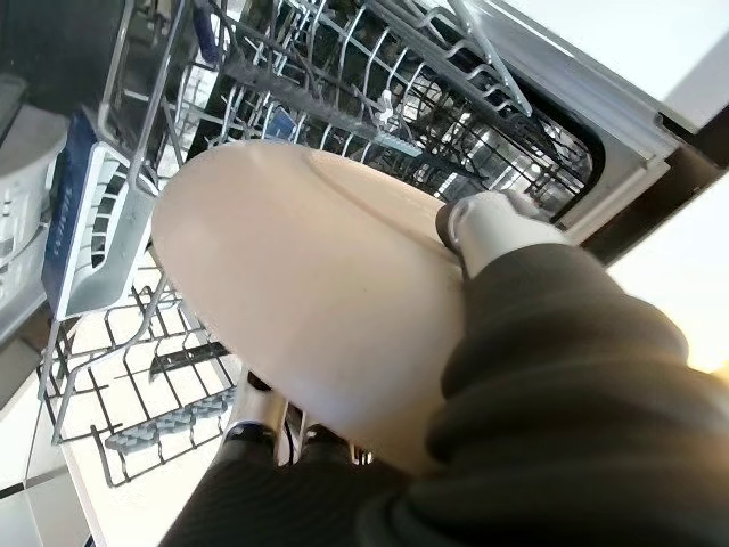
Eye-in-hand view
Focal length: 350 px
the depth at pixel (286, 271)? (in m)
The camera is 0.087 m from pixel (286, 271).
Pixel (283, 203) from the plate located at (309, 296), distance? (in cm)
It comes to 2.8 cm.
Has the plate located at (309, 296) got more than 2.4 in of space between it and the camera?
Yep.
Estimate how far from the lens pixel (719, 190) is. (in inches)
About 8.7 in from the camera.
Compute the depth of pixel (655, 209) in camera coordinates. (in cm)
Approximately 24.7 cm.
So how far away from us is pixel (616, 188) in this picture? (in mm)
Looks like 261 mm.
